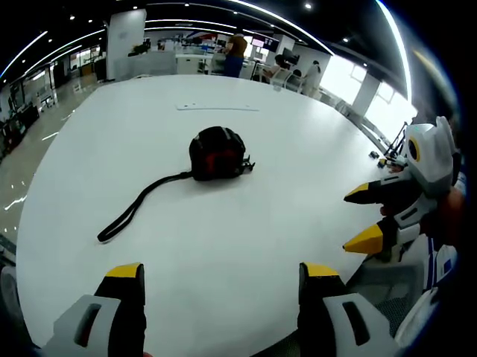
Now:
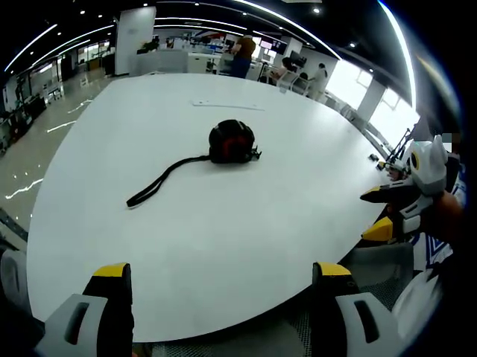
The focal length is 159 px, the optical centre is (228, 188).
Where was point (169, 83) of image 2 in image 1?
[155, 87]
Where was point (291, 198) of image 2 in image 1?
[290, 217]
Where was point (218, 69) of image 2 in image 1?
[210, 69]
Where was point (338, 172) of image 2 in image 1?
[341, 177]
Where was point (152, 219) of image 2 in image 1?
[128, 254]
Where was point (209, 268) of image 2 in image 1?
[194, 310]
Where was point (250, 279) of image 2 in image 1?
[241, 318]
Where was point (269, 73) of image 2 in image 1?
[262, 71]
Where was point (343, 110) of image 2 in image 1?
[338, 105]
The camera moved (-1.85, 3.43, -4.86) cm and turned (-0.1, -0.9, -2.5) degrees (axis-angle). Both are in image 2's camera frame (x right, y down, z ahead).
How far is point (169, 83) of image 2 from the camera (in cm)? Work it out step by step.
Same point in image 1: (155, 87)
Lens distortion: too large to triangulate
Depth by eye ≈ 61.8 cm
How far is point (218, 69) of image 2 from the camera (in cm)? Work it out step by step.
Same point in image 1: (210, 69)
Lens distortion: too large to triangulate
Depth by eye ≈ 259.8 cm
